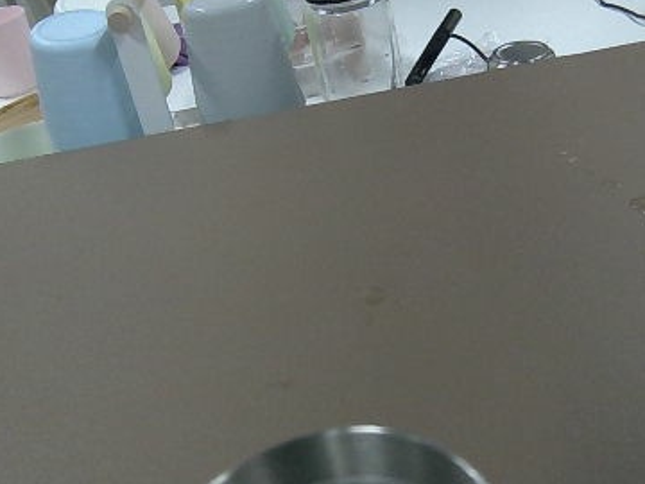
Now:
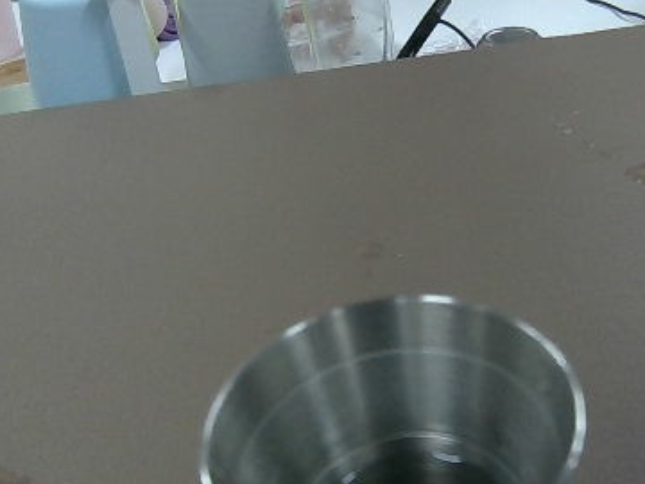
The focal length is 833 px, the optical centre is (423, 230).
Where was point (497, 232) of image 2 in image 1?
[498, 272]
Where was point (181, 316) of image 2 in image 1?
[184, 371]
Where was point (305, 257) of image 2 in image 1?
[307, 304]
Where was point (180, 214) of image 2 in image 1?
[185, 261]
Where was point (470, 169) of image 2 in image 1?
[472, 204]
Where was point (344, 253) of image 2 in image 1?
[346, 299]
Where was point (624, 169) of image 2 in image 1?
[627, 199]
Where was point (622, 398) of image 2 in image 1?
[620, 452]
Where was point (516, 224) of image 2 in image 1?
[518, 263]
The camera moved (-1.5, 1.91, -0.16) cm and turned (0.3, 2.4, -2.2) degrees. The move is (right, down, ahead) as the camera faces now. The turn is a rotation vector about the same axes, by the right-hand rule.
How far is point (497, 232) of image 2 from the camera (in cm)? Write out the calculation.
In image 1: (498, 272)
Lens distortion: small
Corrected for the turn = (498, 272) rotated by (-0.3, -2.4, 2.2) degrees = (461, 278)
Shift in y = 278 - 232 = 46 px
Pixels from centre = 278 - 230 = 48 px
Depth = (focal length * move down - pixels from centre * move ahead) / shift = (833 * 1.91 - 48 * (-0.16)) / 46 = (1591.03 - (-7.68)) / 46 = 1598.71 / 46 = 34.8 cm
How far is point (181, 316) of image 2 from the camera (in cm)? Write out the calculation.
In image 1: (184, 371)
Lens distortion: small
Corrected for the turn = (184, 371) rotated by (-0.3, -2.4, 2.2) degrees = (140, 367)
Shift in y = 367 - 316 = 51 px
Pixels from centre = 367 - 230 = 137 px
Depth = (focal length * move down - pixels from centre * move ahead) / shift = (833 * 1.91 - 137 * (-0.16)) / 51 = (1591.03 - (-21.92)) / 51 = 1612.95 / 51 = 31.6 cm
